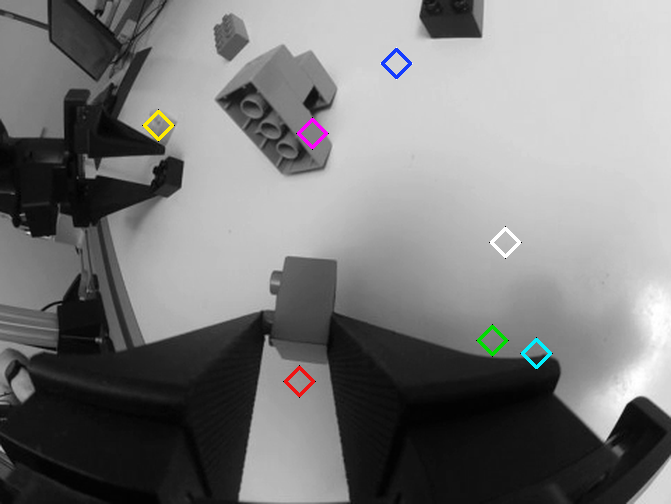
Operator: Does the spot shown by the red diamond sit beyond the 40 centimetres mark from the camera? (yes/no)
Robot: No.
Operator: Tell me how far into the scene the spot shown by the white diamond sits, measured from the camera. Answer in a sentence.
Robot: The z-distance from the camera to the spot shown by the white diamond is 11.8 centimetres.
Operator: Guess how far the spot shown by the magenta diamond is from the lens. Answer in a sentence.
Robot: Measured from the camera, the spot shown by the magenta diamond is 16.2 centimetres away.
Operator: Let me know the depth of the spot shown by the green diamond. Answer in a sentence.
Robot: The depth of the spot shown by the green diamond is 11.5 centimetres.
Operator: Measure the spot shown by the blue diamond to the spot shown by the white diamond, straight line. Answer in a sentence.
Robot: The distance of the spot shown by the blue diamond from the spot shown by the white diamond is about 11.7 centimetres.
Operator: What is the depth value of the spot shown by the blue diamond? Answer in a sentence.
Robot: By my estimate, the spot shown by the blue diamond is 15.9 centimetres from the camera.
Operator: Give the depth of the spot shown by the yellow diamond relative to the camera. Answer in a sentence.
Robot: The estimated depth of the spot shown by the yellow diamond from the camera is 31.9 centimetres.
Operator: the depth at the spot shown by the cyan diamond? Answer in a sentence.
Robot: Measured from the camera, the spot shown by the cyan diamond is 10.3 centimetres away.
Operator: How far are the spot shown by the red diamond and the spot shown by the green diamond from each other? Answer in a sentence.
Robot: The spot shown by the red diamond and the spot shown by the green diamond sit about 10.3 centimetres from each other.
